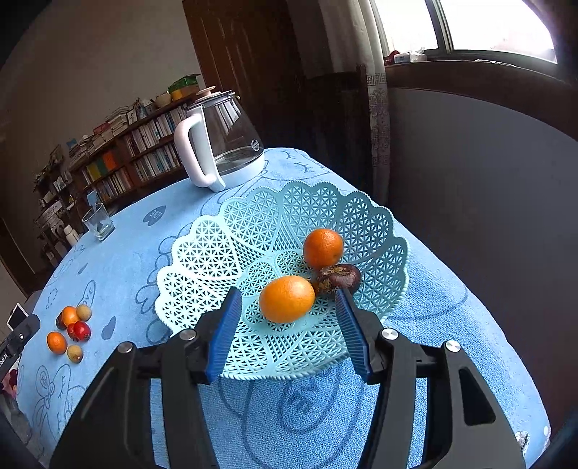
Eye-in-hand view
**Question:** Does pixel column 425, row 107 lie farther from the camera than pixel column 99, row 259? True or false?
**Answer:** True

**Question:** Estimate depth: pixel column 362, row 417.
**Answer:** 101 millimetres

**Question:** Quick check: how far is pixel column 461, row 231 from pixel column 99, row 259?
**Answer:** 1027 millimetres

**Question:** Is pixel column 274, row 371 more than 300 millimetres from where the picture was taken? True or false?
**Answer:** False

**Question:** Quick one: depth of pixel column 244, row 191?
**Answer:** 382 millimetres

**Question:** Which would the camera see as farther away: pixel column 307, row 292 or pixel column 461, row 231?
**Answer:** Pixel column 461, row 231

